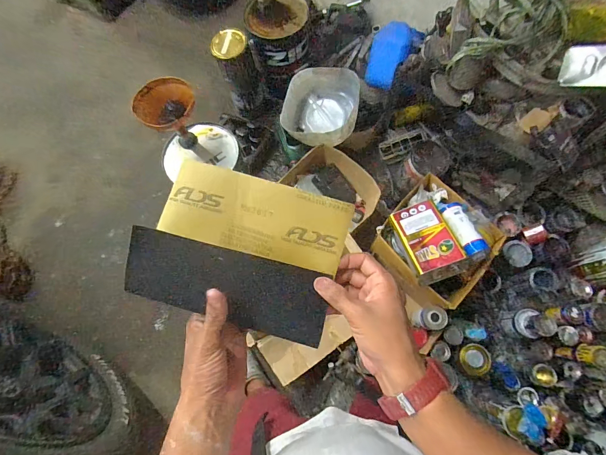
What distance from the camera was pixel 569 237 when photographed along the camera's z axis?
1.350 metres

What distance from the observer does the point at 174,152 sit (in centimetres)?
126.1

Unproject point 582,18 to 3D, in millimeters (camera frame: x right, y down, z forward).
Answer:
(859, -642, 1045)

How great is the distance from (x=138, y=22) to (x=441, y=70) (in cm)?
169.6

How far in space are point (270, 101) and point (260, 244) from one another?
1.354m

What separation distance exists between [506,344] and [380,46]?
127.2 centimetres

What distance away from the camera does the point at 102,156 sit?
66.27 inches

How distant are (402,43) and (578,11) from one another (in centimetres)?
54.6

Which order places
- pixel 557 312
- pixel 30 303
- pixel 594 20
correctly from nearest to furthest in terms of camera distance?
pixel 594 20, pixel 557 312, pixel 30 303

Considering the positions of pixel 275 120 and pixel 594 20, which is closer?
pixel 594 20

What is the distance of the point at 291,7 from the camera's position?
1443 millimetres

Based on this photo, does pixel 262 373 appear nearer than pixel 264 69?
Yes

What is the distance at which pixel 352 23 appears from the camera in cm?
164.7

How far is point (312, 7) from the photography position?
5.564 ft

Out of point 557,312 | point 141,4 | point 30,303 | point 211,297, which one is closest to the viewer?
point 211,297

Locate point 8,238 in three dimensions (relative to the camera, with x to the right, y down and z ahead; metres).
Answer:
(-1.362, 0.051, 1.571)

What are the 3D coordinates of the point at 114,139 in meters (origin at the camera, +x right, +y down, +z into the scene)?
(-0.968, -0.455, 1.751)

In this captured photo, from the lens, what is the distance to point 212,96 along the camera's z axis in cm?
165.4

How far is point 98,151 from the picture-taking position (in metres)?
1.673

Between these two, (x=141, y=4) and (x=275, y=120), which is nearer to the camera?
(x=275, y=120)

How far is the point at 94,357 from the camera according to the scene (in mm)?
1221

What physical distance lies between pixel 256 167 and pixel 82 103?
3.168ft

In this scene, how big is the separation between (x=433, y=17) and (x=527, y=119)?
2.122ft
